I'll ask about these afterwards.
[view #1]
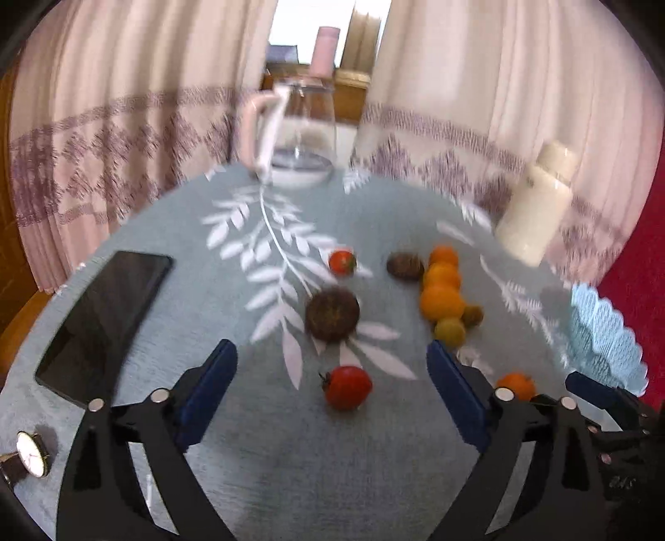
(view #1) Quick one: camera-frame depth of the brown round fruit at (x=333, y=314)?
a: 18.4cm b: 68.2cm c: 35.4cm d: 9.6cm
a
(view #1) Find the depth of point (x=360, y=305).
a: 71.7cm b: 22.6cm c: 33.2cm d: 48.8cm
b
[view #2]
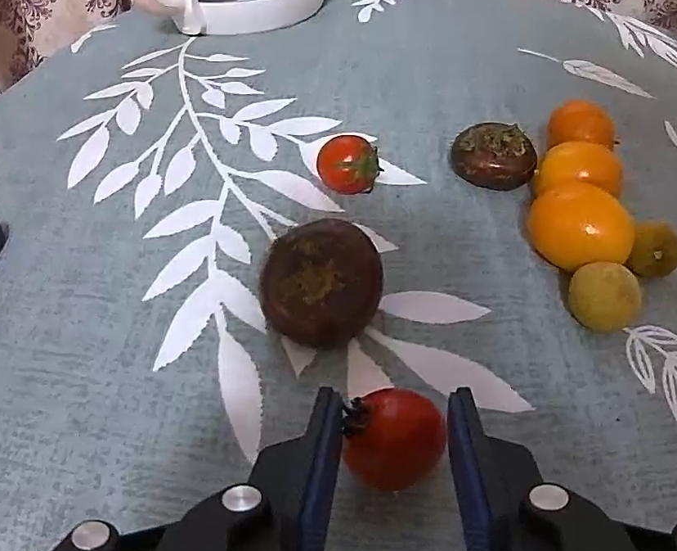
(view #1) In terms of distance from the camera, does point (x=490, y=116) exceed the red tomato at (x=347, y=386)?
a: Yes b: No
a
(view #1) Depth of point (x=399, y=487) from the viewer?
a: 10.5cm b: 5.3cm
a
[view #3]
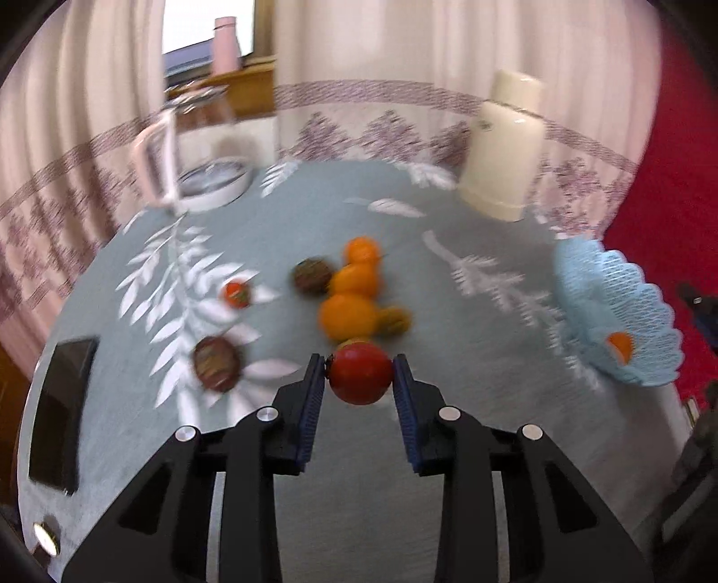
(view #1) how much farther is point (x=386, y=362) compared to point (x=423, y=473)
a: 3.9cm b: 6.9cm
b
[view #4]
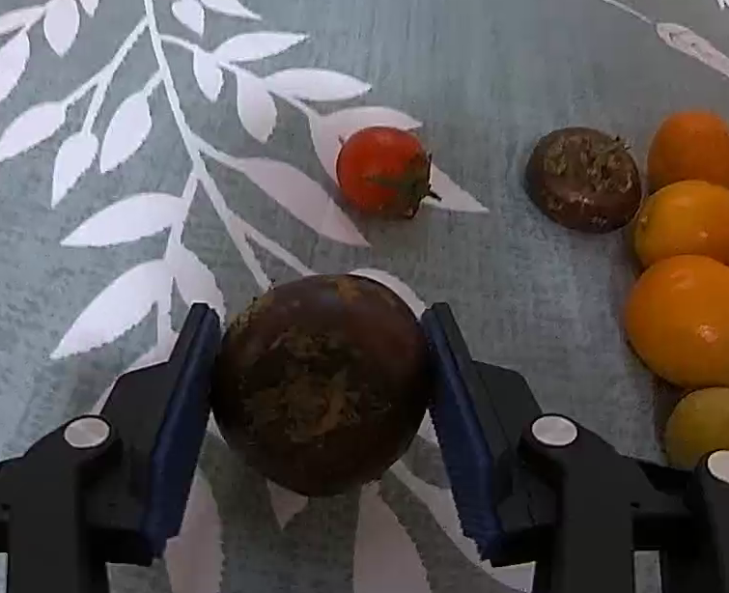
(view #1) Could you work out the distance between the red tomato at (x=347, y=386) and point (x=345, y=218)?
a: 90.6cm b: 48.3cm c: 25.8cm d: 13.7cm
c
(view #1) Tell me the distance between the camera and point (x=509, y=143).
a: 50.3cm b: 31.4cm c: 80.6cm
a
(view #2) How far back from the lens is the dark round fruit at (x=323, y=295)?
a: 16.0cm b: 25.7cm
a
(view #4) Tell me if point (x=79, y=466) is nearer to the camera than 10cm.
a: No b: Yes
b
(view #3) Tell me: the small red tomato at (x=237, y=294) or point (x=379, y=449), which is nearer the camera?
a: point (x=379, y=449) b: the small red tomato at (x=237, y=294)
a
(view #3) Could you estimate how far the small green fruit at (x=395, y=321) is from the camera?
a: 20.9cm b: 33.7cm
a
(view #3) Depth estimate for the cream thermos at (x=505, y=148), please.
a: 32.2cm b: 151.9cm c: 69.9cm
a
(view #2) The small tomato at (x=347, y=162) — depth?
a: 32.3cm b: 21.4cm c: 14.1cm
b
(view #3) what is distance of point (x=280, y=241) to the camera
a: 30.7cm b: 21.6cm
a
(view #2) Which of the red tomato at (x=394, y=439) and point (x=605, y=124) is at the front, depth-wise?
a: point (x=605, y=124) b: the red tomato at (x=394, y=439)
b
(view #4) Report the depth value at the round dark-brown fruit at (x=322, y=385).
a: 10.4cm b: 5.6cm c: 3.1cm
a
